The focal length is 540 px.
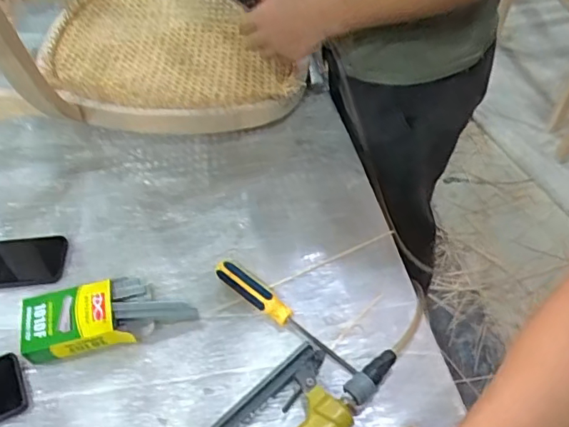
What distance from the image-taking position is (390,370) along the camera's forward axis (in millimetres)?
626

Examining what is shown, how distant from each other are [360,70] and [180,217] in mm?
324

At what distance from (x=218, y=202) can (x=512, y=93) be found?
155.3cm

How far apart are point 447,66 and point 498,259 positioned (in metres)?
0.980

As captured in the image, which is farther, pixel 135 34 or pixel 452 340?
pixel 452 340

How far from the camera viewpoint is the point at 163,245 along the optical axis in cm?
74.0

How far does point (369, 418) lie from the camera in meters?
0.596

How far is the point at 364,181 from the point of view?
31.65 inches

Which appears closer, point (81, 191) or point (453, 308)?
point (81, 191)

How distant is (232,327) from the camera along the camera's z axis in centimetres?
67.1

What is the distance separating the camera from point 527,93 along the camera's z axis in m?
1.952

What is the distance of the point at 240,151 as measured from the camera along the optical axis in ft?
2.733

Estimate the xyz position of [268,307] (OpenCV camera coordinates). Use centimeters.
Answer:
(-2.0, 11.4, 66.0)

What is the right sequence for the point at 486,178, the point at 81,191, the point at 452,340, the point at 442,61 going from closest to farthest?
the point at 442,61, the point at 81,191, the point at 452,340, the point at 486,178

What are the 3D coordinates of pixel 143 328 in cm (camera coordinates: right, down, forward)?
(-17.3, 14.2, 66.6)

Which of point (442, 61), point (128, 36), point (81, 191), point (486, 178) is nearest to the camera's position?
point (442, 61)

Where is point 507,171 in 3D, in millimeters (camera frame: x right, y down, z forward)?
(721, -138, 1753)

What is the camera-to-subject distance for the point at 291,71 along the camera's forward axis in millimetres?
898

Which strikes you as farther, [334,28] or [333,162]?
[333,162]

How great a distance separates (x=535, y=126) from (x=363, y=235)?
4.391 feet

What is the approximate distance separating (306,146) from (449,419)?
43.8 centimetres

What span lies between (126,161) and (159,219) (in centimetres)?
12.8

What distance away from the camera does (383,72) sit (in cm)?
72.8
